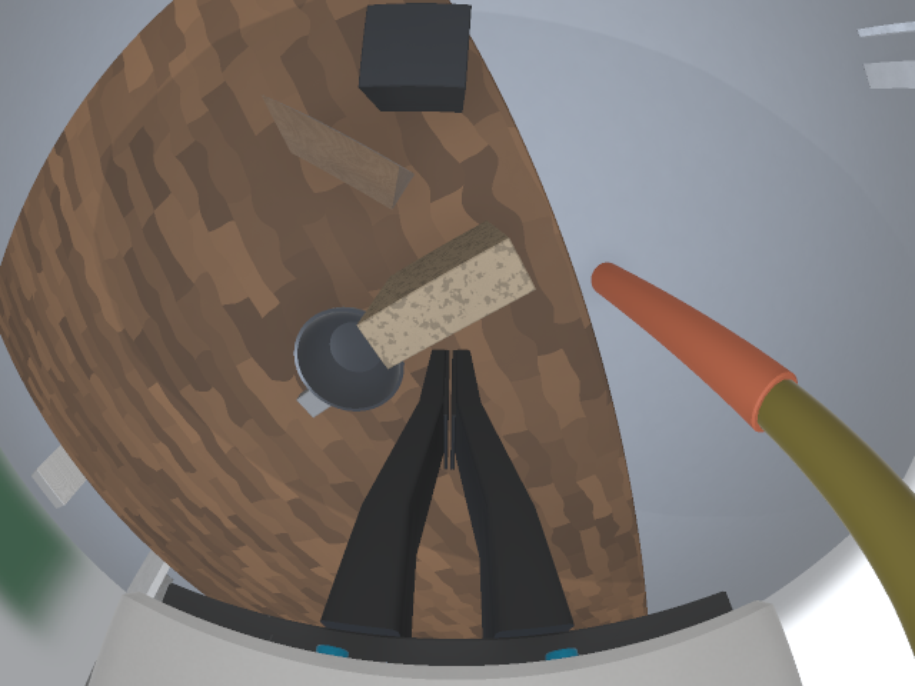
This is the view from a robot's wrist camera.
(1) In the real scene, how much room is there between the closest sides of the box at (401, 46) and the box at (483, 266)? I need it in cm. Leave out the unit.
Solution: 8.7
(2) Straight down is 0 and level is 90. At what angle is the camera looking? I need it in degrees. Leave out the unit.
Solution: 24
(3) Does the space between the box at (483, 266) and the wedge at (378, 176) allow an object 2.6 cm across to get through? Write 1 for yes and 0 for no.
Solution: 1
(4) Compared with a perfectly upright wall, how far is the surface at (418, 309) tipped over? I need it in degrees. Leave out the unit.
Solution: 90
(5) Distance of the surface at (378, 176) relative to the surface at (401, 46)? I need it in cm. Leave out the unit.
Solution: 8.4
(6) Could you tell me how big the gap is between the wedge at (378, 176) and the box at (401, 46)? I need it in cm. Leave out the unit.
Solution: 2.9
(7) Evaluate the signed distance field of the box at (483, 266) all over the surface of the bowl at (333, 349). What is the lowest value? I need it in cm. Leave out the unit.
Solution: 1.5
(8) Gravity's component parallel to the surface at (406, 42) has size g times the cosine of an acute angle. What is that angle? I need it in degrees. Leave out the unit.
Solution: 90
